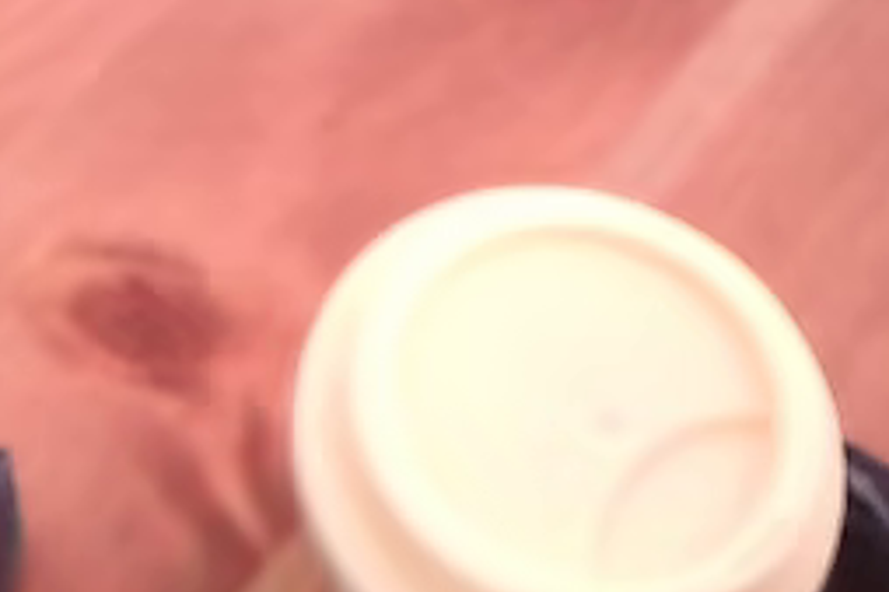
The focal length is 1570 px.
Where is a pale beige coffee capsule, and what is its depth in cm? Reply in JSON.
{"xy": [568, 439], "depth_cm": 10.0}
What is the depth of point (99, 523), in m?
0.137
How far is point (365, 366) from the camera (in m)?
0.101
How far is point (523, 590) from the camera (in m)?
0.094
